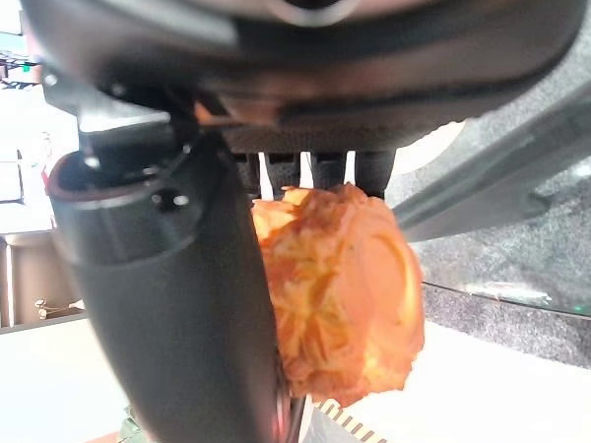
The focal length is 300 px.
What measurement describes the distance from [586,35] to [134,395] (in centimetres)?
32.3

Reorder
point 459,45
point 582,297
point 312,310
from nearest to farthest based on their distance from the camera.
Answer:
point 459,45 < point 312,310 < point 582,297

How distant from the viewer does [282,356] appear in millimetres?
84

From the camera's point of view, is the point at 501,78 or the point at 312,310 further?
the point at 312,310

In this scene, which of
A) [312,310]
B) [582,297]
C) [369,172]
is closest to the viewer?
[312,310]

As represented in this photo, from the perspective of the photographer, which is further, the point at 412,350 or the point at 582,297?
the point at 582,297

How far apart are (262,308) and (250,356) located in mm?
11

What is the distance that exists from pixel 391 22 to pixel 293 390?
89 mm

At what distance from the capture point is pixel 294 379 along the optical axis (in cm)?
8.5

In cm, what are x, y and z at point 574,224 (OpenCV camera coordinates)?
(22.8, 0.3, 24.0)

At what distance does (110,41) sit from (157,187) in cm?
2.0

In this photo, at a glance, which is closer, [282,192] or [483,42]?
[483,42]

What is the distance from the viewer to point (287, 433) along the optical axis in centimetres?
8.2

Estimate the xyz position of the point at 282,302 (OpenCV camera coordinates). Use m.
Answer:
(-0.004, 0.025, 0.089)

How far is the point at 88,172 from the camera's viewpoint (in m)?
0.051

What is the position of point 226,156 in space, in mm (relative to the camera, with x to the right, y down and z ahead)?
(-13, -12, 57)

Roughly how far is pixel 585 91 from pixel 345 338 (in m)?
0.261

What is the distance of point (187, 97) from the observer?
4.9 centimetres

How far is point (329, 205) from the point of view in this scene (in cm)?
11.3

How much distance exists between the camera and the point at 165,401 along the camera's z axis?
0.059 m

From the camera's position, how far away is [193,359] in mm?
56

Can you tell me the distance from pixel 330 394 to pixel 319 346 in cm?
1.6

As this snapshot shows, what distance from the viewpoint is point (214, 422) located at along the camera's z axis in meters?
0.064
